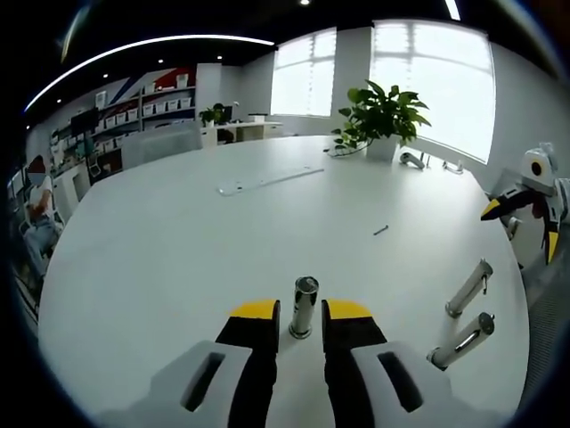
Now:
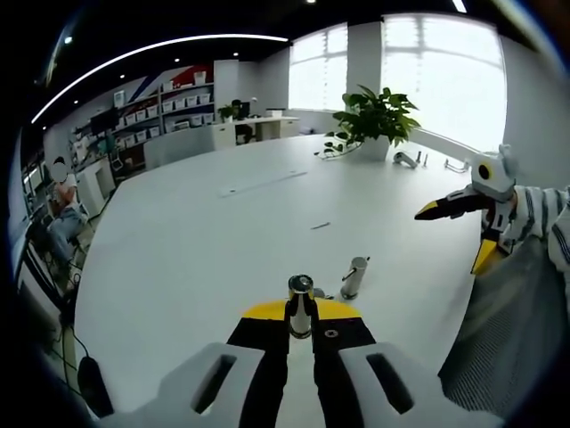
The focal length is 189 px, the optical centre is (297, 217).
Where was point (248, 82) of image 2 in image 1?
[230, 87]
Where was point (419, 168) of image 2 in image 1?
[425, 169]
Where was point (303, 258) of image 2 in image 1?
[384, 276]
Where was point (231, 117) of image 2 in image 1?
[212, 121]
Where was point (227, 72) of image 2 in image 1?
[210, 76]
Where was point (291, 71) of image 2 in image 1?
[275, 76]
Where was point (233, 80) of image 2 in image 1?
[216, 84]
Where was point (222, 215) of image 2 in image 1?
[233, 219]
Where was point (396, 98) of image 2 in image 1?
[406, 96]
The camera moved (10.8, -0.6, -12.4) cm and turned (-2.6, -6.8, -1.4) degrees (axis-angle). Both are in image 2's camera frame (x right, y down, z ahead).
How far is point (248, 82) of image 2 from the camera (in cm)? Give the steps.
In image 1: (230, 87)
Lens distortion: too large to triangulate
Depth by eye: about 433.3 cm
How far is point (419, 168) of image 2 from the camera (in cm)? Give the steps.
In image 1: (425, 169)
Lens distortion: too large to triangulate
Depth by eye: about 77.6 cm
